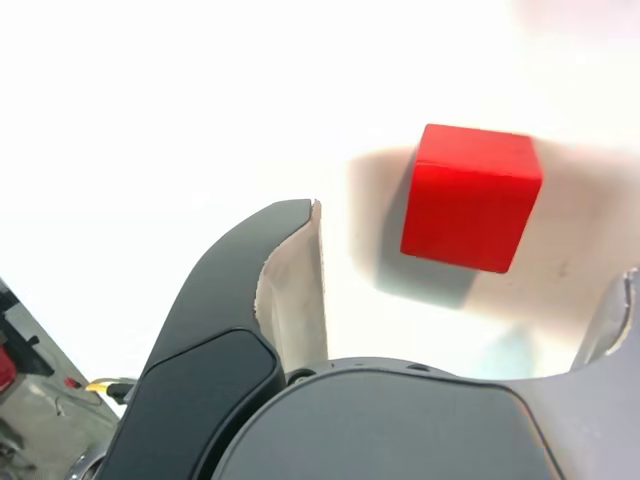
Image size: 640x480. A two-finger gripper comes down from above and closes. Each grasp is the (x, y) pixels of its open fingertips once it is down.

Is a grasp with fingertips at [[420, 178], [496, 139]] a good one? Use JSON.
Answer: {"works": false, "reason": "too_narrow"}

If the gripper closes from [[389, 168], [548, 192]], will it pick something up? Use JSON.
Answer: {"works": true}

